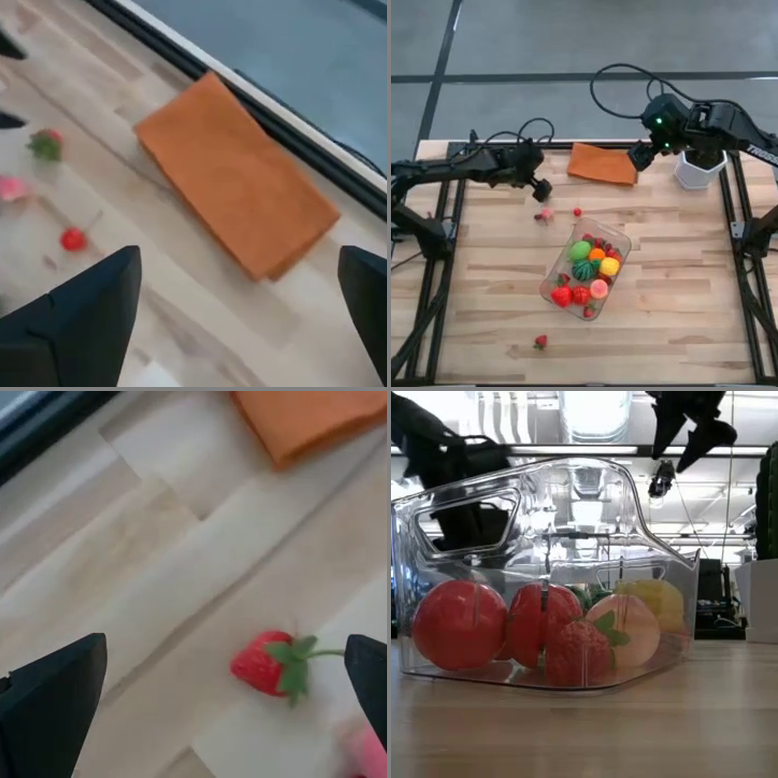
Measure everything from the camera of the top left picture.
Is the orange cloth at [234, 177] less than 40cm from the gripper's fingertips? yes
